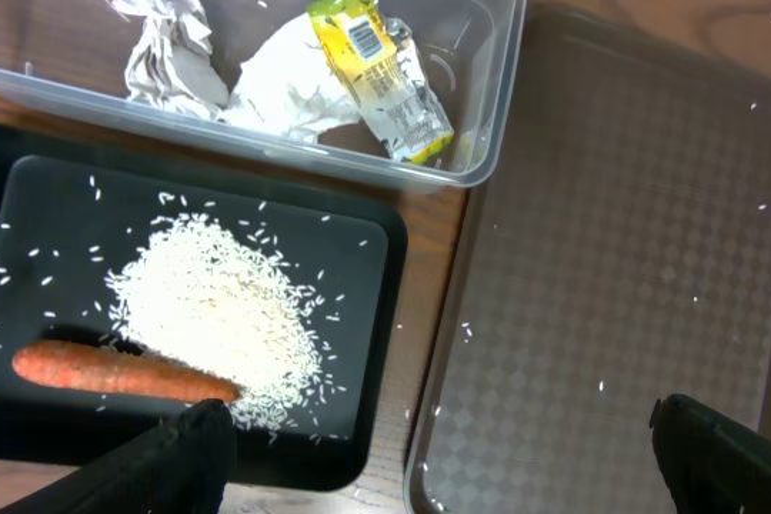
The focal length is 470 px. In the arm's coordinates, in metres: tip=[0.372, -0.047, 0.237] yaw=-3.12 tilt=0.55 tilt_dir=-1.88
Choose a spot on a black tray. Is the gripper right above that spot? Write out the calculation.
Black tray: at (44, 426)
Where the gripper would land: (373, 323)
Error right in the picture ≈ -0.209 m
Error up in the picture ≈ -0.065 m
Picture right, in the arm's axes = (cos(yaw), sin(yaw)) = (cos(-3.12), sin(-3.12)) = (-1.000, -0.022)
Picture up, in the arm's axes = (-sin(yaw), cos(yaw)) = (0.022, -1.000)
Move = error right · picture right + error up · picture up = -0.209 · (-1.000, -0.022) + (-0.065) · (0.022, -1.000) = (0.208, 0.070) m
Goal = tip + move = (0.372, -0.047) + (0.208, 0.070) = (0.580, 0.023) m
Length of the move = √(0.208² + 0.070²) = 0.219 m
Lined up (within 0.02 m)? 0.219 ≥ 0.02, so no
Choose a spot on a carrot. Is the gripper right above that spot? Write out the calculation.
Carrot: at (54, 363)
Where the gripper would land: (373, 323)
Error right in the picture ≈ -0.195 m
Error up in the picture ≈ -0.023 m
Picture right, in the arm's axes = (cos(yaw), sin(yaw)) = (cos(-3.12), sin(-3.12)) = (-1.000, -0.022)
Picture up, in the arm's axes = (-sin(yaw), cos(yaw)) = (0.022, -1.000)
Move = error right · picture right + error up · picture up = -0.195 · (-1.000, -0.022) + (-0.023) · (0.022, -1.000) = (0.194, 0.027) m
Goal = tip + move = (0.372, -0.047) + (0.194, 0.027) = (0.566, -0.020) m
Length of the move = √(0.194² + 0.027²) = 0.196 m
Lined up (within 0.02 m)? 0.196 ≥ 0.02, so no
